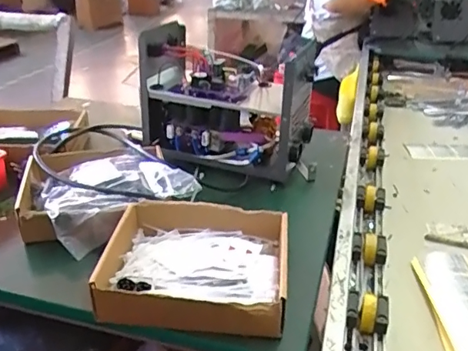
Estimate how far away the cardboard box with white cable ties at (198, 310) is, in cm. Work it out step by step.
Endpoints: (94, 267), (288, 284)
Actual size ~ 23.7 cm
Size in the image = sqrt((288 - 94)**2 + (284 - 267)**2) = 195 px
Focal length ~ 490 px
Depth = focal length * actual size / size in the image = 490 * 23.7 / 195 = 59.6 cm
